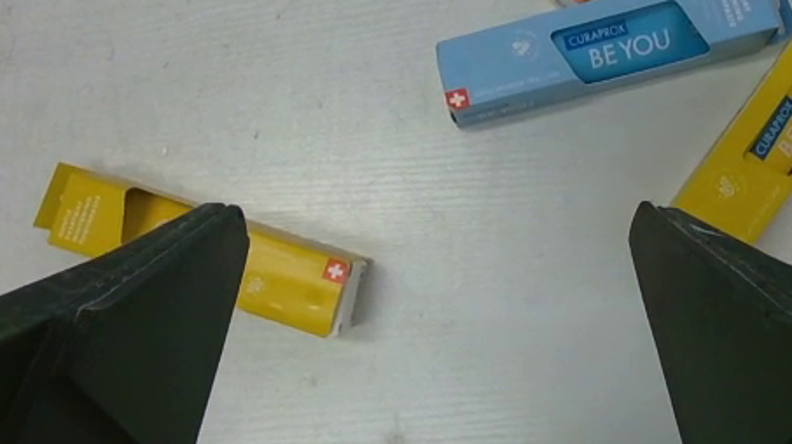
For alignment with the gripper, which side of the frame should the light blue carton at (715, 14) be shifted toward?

Left

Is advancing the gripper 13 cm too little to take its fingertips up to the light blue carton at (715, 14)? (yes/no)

Yes

